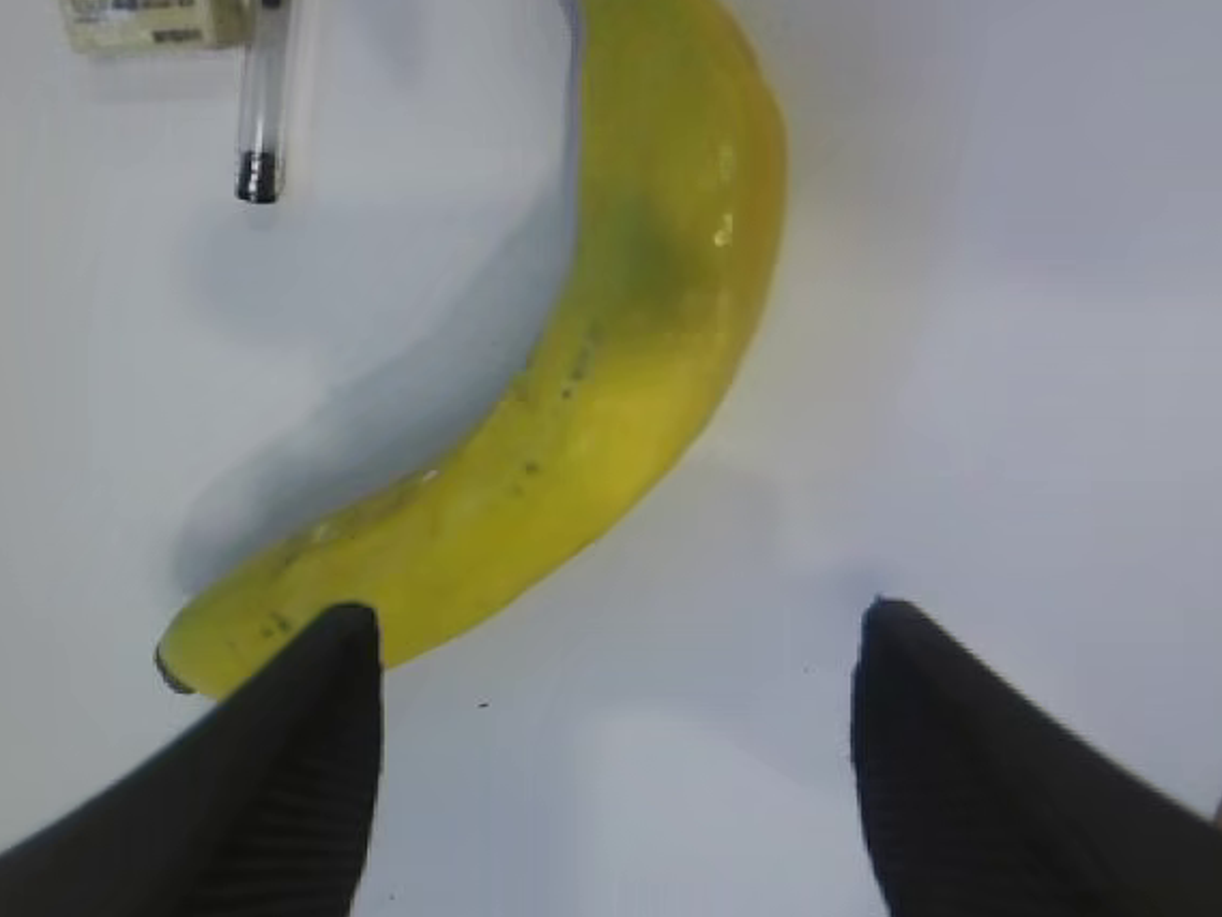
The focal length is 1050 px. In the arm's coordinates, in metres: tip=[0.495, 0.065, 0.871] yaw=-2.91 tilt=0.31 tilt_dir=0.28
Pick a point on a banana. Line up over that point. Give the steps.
Banana: pixel (617, 329)
Where the gripper would land: (767, 388)
Gap right in the picture ≈ -0.018 m
Gap up in the picture ≈ 0.022 m
Picture right, in the arm's axes = (cos(yaw), sin(yaw)) = (cos(-2.91), sin(-2.91)) = (-0.973, -0.230)
Picture up, in the arm's axes = (-sin(yaw), cos(yaw)) = (0.230, -0.973)
Move = gap right × picture right + gap up × picture up = -0.018 × (-0.973, -0.230) + 0.022 × (0.230, -0.973) = (0.023, -0.017) m
Goal = tip + move = (0.495, 0.065) + (0.023, -0.017) = (0.518, 0.048) m
Distance to move = √(0.023² + (-0.017)²) = 0.029 m
Lined up before the move (within 0.02 m)? 0.029 ≥ 0.02, so no
